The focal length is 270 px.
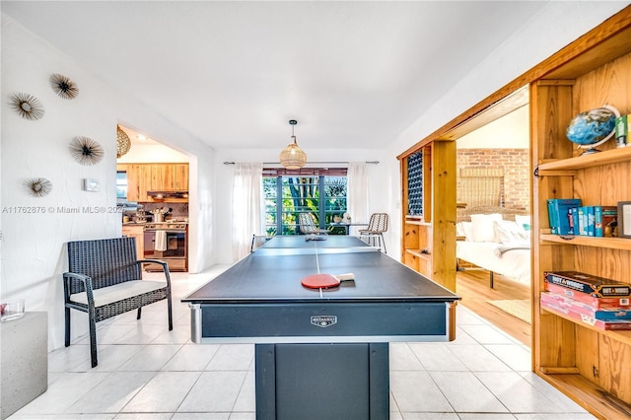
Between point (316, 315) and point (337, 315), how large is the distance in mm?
86

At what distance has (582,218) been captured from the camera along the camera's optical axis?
160 cm

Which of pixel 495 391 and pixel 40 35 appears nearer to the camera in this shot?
pixel 495 391

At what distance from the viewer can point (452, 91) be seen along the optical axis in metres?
2.98

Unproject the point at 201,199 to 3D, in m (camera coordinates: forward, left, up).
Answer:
(5.18, 2.20, 0.20)

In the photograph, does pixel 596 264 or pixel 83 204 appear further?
pixel 83 204

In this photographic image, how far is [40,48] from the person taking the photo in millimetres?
2129

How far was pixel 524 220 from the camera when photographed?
472 cm

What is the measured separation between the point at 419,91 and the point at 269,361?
3.05 m

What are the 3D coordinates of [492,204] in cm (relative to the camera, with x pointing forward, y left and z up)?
(528, -349, 11)

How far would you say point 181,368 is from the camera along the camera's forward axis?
1997mm

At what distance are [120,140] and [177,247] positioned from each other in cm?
247

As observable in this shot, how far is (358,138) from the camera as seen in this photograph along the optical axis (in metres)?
5.05

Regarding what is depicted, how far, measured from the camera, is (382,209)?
594 cm

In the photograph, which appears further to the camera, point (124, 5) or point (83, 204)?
point (83, 204)

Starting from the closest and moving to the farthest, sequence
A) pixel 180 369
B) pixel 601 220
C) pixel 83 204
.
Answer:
1. pixel 601 220
2. pixel 180 369
3. pixel 83 204

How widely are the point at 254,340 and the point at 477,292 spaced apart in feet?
12.1

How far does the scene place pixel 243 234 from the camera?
576 centimetres

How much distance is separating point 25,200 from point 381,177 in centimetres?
538

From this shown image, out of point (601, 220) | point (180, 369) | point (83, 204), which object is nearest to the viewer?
point (601, 220)

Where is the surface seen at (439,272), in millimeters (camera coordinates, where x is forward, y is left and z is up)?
(3414, -1578, -798)

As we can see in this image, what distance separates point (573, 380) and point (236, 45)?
3.38 meters

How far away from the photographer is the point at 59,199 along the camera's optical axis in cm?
228
